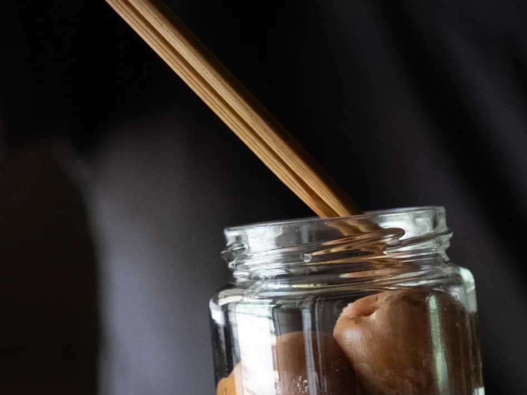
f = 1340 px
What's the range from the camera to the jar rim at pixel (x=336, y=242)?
Roughly 367mm from the viewpoint.
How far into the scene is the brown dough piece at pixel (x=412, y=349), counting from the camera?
Around 359mm.
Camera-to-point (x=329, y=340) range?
The camera is 363mm from point (x=329, y=340).
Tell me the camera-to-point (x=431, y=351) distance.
Looks like 365mm.
